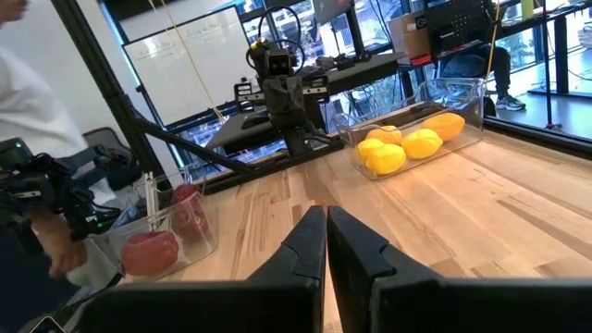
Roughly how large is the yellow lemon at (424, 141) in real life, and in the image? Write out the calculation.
Real size ~ 6.4 cm
Edge pixels: (405, 152), (438, 135)
Apparent size = sqrt((438 - 405)**2 + (152 - 135)**2) = 37 px
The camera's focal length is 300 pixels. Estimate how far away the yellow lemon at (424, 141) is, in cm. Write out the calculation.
Distance = focal length * real size / apparent size = 300 * 6.4 / 37 = 51.9 cm
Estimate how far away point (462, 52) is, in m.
2.136
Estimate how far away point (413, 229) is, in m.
0.383
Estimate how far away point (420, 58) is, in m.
2.185
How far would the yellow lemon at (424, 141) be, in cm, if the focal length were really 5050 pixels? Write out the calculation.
Distance = focal length * real size / apparent size = 5050 * 6.4 / 37 = 873.5 cm
